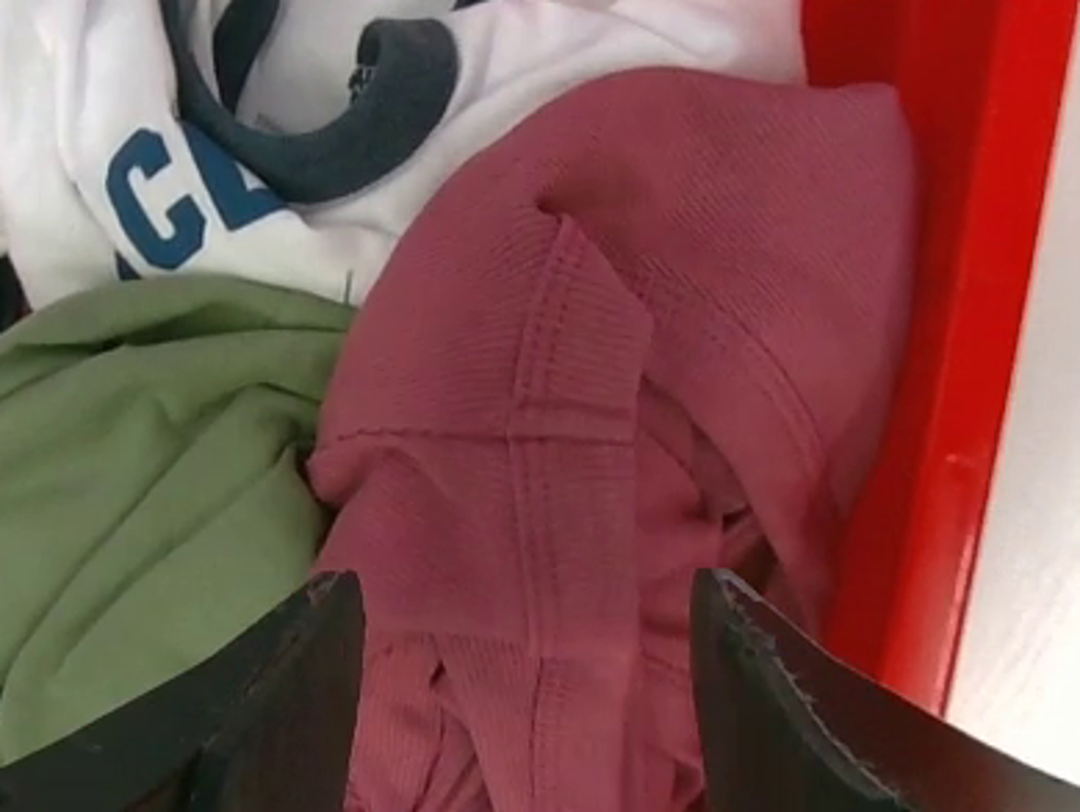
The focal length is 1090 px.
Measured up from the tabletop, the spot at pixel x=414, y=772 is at 6.9 centimeters.
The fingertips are 13.9 centimeters off the tabletop.
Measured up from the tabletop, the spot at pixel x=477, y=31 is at 5.6 centimeters.
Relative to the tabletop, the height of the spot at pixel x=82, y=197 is 7.8 centimeters.
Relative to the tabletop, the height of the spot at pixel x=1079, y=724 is 0.0 centimeters.
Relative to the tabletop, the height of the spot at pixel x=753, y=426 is 6.4 centimeters.
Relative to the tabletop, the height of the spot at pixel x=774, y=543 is 4.6 centimeters.
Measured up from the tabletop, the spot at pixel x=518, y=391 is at 9.7 centimeters.
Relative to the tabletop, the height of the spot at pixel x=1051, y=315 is 0.0 centimeters.
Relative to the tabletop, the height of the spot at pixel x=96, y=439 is 8.8 centimeters.
